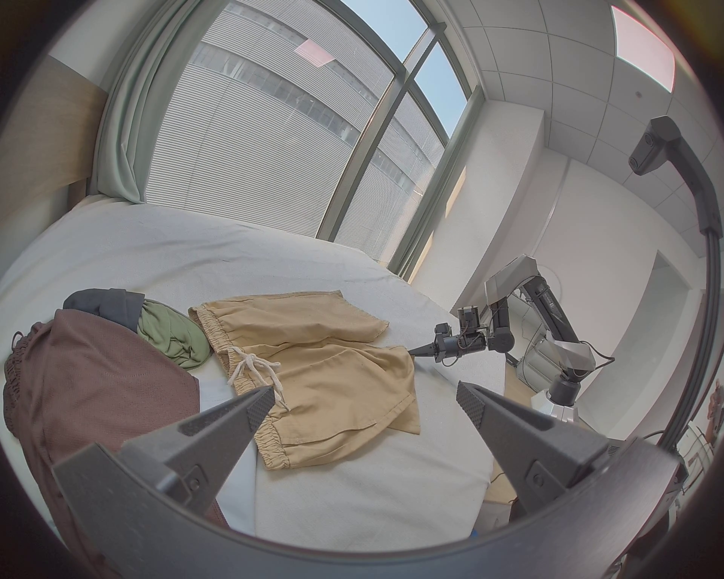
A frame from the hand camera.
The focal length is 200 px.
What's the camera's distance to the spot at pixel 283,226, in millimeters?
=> 1360 mm
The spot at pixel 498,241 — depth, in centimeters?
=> 201.2 cm
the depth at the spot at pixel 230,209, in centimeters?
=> 101.6 cm
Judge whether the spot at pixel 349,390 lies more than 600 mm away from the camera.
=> no
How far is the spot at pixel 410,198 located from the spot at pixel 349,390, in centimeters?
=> 217.9 cm
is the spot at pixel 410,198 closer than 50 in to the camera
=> no
